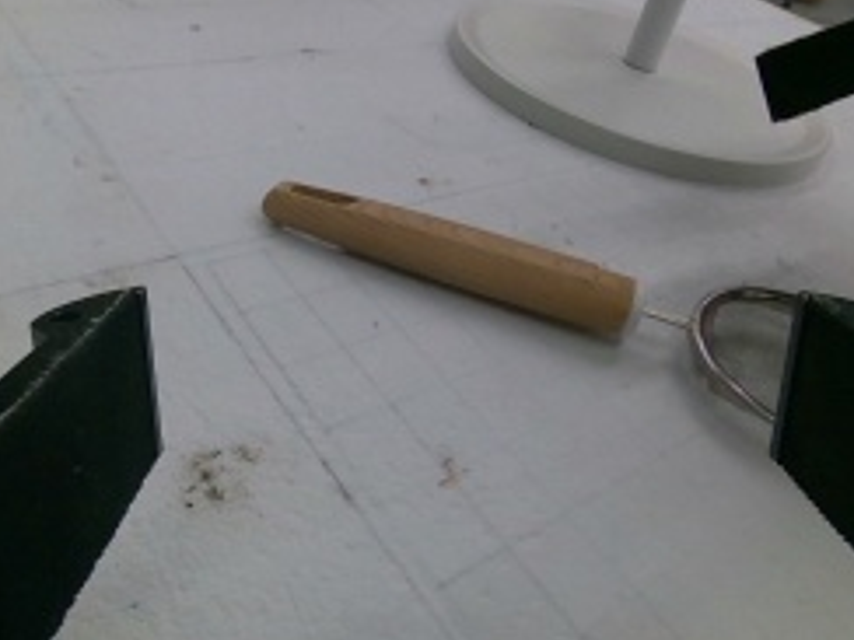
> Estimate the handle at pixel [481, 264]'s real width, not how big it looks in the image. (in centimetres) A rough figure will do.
Just about 2 centimetres.
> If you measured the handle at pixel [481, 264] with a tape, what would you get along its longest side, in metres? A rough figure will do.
It comes to about 0.12 metres.
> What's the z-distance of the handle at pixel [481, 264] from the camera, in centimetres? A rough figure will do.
The depth is 24 centimetres.
